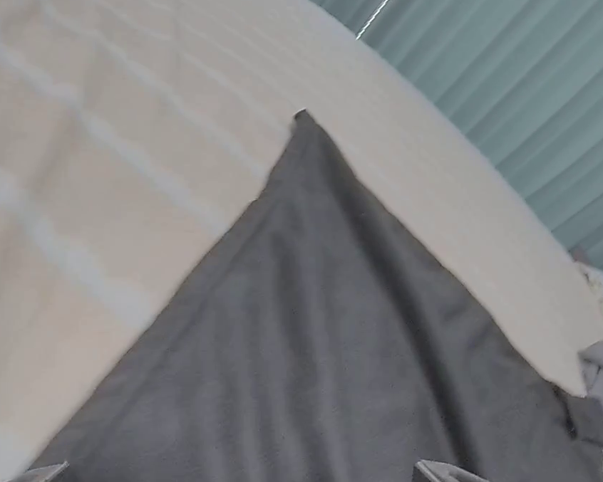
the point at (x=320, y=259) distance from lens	22.3 cm.
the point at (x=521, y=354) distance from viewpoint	34.8 cm.
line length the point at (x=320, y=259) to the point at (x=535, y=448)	26.0 cm.
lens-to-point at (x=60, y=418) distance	9.4 cm.
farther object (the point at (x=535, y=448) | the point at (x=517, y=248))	The point at (x=517, y=248).
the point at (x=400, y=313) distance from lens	24.0 cm.
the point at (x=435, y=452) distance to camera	18.3 cm.
